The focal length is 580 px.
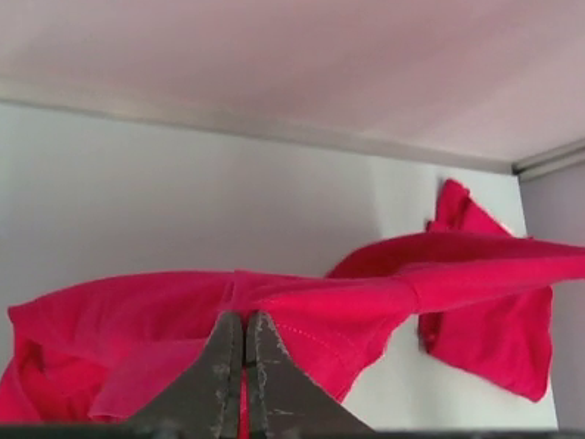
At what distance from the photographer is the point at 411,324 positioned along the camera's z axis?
712mm

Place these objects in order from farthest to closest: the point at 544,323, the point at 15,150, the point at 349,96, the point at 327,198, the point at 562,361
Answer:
the point at 562,361 → the point at 544,323 → the point at 327,198 → the point at 349,96 → the point at 15,150

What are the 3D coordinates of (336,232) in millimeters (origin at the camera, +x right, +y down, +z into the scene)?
(51, 15, 678)

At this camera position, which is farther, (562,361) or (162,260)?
(562,361)

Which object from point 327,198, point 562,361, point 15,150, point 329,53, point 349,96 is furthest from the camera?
point 562,361

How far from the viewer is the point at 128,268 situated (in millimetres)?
518

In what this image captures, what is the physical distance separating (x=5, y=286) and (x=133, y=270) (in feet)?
0.368

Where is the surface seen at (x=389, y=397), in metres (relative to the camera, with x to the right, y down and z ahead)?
(0.112, 0.206, 0.664)

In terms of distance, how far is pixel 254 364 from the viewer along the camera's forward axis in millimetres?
103

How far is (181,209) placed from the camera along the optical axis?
1.856ft

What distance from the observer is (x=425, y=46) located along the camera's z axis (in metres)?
0.533

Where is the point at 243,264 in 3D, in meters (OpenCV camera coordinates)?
(-0.051, 0.047, 0.593)

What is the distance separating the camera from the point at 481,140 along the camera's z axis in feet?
2.688

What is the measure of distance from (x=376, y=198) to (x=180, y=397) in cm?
65.6

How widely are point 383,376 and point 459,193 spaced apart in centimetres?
27.9

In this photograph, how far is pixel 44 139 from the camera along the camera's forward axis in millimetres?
502

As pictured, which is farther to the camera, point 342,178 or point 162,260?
point 342,178

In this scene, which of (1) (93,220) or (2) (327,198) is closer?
(1) (93,220)

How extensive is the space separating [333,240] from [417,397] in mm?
215

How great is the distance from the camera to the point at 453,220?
78.5cm

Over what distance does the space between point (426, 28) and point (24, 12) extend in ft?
1.052

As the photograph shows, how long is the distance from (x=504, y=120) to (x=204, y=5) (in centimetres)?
46.1

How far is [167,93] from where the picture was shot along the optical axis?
1.851 ft
